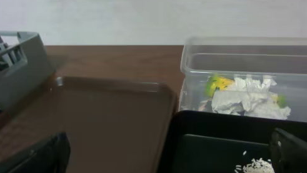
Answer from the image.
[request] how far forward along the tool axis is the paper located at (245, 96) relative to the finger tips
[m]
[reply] 0.211 m ahead.
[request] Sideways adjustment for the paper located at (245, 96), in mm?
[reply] 128 mm to the right.
